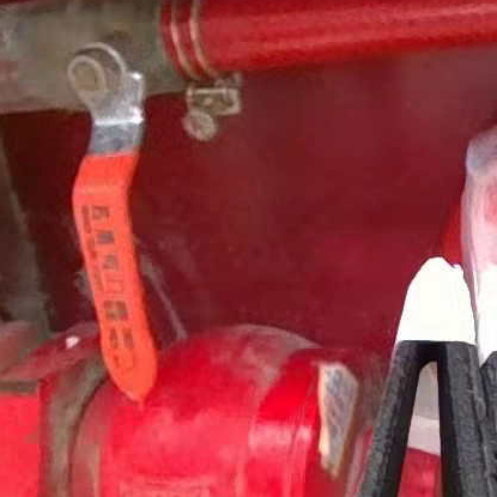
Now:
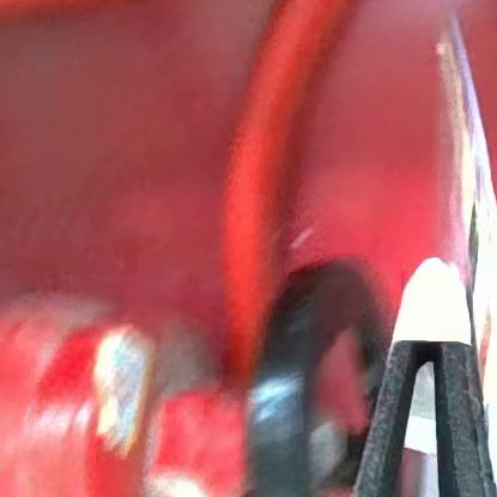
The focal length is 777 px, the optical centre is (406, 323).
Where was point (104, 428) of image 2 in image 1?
[322, 449]
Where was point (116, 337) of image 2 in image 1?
[333, 366]
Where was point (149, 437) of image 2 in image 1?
[352, 462]
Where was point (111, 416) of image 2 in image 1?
[327, 439]
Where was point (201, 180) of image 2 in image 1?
[412, 224]
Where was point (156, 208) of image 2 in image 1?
[364, 246]
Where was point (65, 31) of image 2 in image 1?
[308, 77]
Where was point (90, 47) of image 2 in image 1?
[329, 93]
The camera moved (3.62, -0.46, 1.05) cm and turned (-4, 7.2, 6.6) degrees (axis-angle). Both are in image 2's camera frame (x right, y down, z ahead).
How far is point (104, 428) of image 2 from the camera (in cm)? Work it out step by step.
Match in image 1: (322, 449)
Lens distortion: small
With the camera's turn undone = (322, 449) rotated by (4, -7.2, -6.6) degrees = (235, 410)
Shift in x = 235 − 104 = 131 px
Pixels from centre = 235 − 406 = -171 px
Depth = (focal length × move right − pixels from centre × move ahead) ÷ shift = (777 × 3.62 − (-171) × 1.05) ÷ 131 = (2812.74 − (-179.55)) ÷ 131 = 2992.29 ÷ 131 = 22.8 cm
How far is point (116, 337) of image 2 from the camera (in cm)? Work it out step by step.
Match in image 1: (333, 366)
Lens distortion: small
With the camera's turn undone = (333, 366) rotated by (4, -7.2, -6.6) degrees = (236, 326)
Shift in x = 236 − 116 = 120 px
Pixels from centre = 236 − 406 = -170 px
Depth = (focal length × move right − pixels from centre × move ahead) ÷ shift = (777 × 3.62 − (-170) × 1.05) ÷ 120 = (2812.74 − (-178.5)) ÷ 120 = 2991.24 ÷ 120 = 24.9 cm
